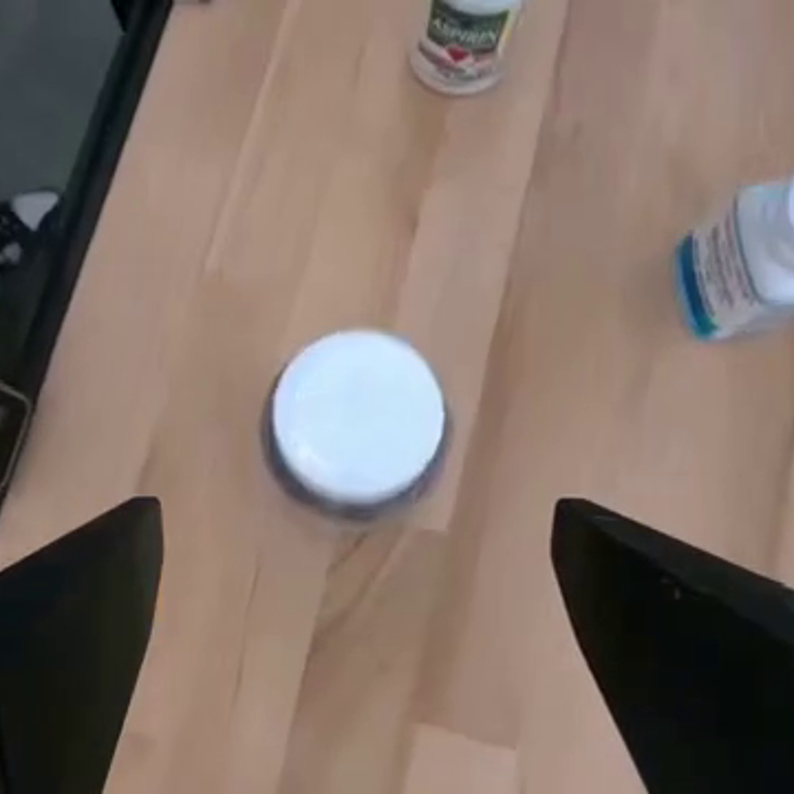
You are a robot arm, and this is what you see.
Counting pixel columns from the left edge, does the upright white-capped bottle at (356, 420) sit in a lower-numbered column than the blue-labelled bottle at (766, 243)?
Yes.

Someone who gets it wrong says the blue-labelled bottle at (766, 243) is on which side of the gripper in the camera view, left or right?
Left.

